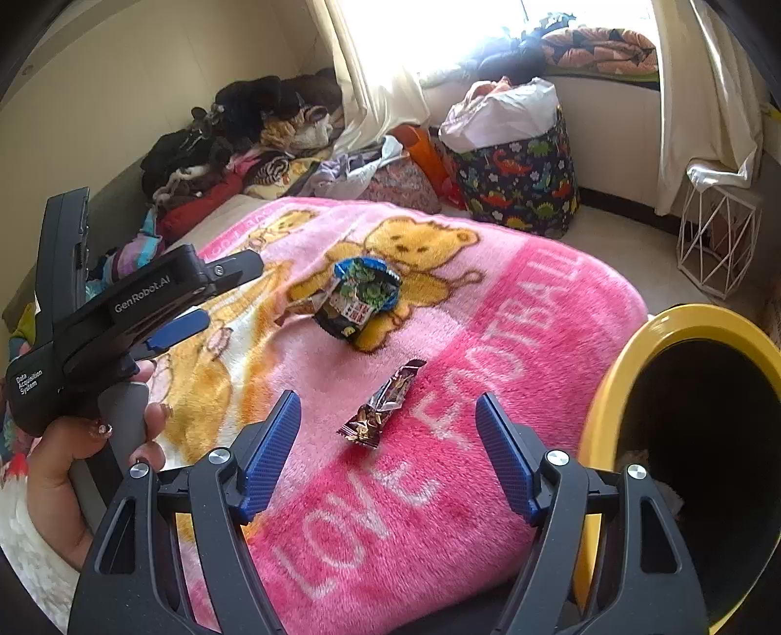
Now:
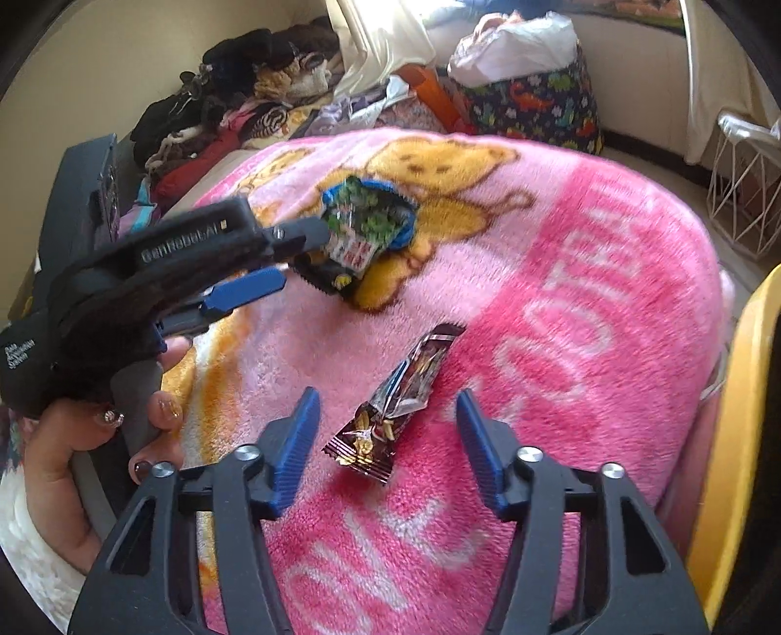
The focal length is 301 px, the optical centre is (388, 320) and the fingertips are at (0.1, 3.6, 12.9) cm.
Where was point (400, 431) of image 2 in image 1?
[385, 421]
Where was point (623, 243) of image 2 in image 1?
[543, 306]
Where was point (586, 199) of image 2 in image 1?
[522, 274]
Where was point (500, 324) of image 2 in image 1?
[449, 361]
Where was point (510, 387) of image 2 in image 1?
[452, 397]
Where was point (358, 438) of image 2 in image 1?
[358, 425]
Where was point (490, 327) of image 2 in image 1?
[443, 362]
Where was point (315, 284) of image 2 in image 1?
[329, 332]
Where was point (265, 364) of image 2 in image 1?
[290, 384]
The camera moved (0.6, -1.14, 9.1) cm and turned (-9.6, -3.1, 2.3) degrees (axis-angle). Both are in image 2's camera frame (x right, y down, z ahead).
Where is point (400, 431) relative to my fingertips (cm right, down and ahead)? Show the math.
Match in image 1: (385, 421)
Lens distortion: small
Corrected for the turn = (385, 421) rotated by (9.6, 3.1, -2.3) degrees = (404, 367)
Parallax in y = 367 - 431 = -64 px
Pixels from centre = 367 - 320 = 47 px
Depth = (focal length * move down - pixels from centre * move ahead) / parallax = (301 * (-1.14) - 47 * 9.1) / (-64) = (-343.14 - 427.7) / (-64) = -770.84 / (-64) = 12.0 cm
Right of the camera ~ 0.5 cm
Down from the camera ~ 4.6 cm
Offset = (right, down, depth) - fingertips = (0.5, 4.6, 12.0) - (0.1, 3.6, 12.9) = (0.4, 1.0, -0.9) cm
Between the fingers? yes
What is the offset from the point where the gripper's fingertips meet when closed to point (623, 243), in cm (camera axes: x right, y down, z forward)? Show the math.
Match in image 1: (543, 306)
Lens distortion: too large to triangulate
Depth by eye ~ 13.5 cm
Right of the camera ~ 14.1 cm
Down from the camera ~ -4.6 cm
Offset = (right, down, depth) - fingertips = (14.1, -4.6, 13.5) - (0.1, 3.6, 12.9) = (14.0, -8.2, 0.6) cm
Between the fingers? no
